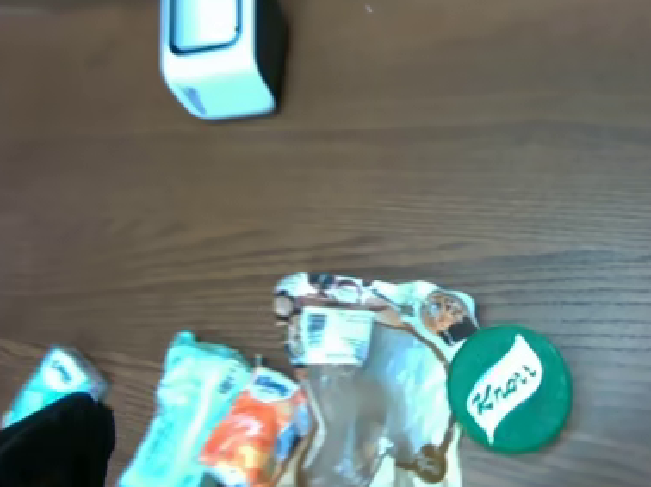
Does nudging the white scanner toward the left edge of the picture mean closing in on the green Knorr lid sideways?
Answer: No
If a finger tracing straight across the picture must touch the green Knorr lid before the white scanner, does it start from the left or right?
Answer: Right
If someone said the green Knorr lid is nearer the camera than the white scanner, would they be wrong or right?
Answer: Right
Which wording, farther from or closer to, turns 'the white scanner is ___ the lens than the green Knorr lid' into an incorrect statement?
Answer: Closer to
